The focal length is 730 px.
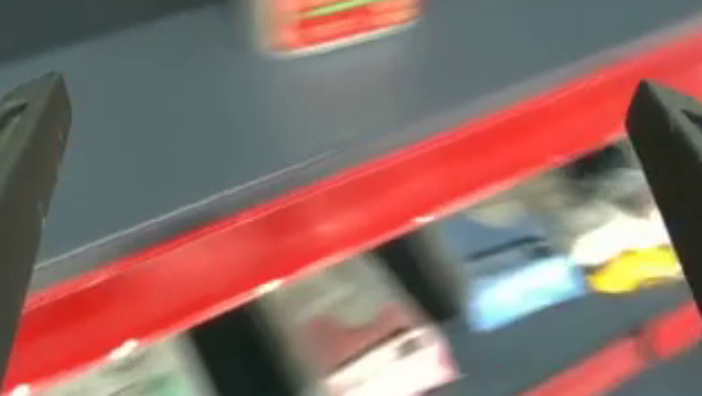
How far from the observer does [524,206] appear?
2.690 feet

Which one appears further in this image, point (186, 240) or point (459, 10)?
point (459, 10)

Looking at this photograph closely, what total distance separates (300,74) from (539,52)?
0.13 meters

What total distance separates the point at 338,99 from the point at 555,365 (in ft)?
1.59

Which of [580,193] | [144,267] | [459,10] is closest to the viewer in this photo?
[144,267]

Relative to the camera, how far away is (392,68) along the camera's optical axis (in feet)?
1.25

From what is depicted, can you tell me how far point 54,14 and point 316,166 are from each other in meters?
0.20

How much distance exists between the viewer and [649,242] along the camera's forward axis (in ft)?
2.67

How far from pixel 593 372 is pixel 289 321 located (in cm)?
31.0

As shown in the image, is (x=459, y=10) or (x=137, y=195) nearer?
(x=137, y=195)

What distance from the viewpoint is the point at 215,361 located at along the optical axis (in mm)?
733

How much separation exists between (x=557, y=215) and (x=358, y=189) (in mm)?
517

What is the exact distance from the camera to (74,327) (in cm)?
30.7

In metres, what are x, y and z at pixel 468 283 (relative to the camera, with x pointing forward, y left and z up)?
(0.752, -0.114, -0.082)

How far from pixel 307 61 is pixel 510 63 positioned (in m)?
0.10

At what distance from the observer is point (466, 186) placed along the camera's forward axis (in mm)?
377

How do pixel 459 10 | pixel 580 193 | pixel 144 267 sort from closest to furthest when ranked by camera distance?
pixel 144 267 < pixel 459 10 < pixel 580 193

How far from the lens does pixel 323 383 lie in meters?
0.69

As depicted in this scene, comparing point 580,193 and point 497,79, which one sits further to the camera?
point 580,193

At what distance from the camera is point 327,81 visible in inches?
14.73

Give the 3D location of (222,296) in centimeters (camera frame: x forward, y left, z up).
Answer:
(33.5, 5.9, -4.4)

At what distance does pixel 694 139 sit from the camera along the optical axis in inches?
4.69

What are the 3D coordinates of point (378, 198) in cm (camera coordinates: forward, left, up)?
(35.5, -1.2, 0.1)
